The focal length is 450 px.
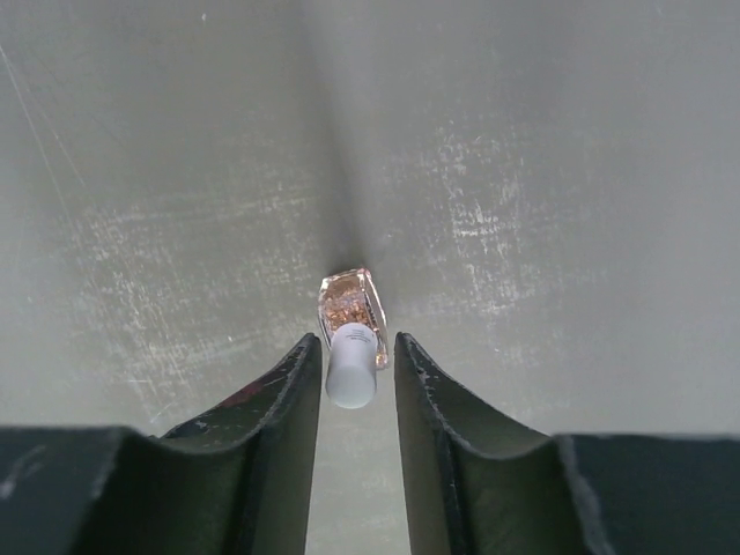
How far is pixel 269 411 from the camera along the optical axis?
8.6 cm

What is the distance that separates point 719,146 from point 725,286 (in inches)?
2.46

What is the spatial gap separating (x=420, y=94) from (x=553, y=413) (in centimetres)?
16.0

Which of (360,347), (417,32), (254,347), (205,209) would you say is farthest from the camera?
(254,347)

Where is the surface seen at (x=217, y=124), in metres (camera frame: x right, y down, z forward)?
(-0.058, -0.060, 0.173)

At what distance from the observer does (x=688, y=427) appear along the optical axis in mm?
224

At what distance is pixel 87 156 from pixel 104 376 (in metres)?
0.100

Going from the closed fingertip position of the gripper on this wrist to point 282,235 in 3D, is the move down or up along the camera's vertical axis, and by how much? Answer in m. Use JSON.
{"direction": "up", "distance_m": 0.039}

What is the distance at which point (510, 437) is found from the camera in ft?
0.232

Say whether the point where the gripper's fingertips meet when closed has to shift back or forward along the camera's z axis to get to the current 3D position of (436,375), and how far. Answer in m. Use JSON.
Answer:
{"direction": "back", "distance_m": 0.044}

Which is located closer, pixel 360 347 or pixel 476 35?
pixel 360 347

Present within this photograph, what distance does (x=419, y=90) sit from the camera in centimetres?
17.0

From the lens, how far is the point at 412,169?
0.591ft

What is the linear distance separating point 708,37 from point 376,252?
0.483 ft

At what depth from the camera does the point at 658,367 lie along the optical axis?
0.212 meters

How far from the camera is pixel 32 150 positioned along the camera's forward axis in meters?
0.176

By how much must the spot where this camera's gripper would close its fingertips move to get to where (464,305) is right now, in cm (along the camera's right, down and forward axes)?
(4.5, -0.9, 5.1)

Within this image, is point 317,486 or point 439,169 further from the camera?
point 317,486

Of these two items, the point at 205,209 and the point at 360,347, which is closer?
the point at 360,347

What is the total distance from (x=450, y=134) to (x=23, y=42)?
0.527ft

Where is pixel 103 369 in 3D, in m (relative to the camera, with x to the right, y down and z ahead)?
(-0.124, 0.041, 0.209)

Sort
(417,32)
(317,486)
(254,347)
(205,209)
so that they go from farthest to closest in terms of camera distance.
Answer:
1. (317,486)
2. (254,347)
3. (205,209)
4. (417,32)

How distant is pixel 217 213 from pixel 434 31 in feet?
0.356

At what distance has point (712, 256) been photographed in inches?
7.64

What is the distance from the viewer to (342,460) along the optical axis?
0.748 feet

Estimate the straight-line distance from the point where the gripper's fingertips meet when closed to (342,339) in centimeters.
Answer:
0.6

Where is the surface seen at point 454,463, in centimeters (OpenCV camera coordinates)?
(0.9, 2.0, 4.9)
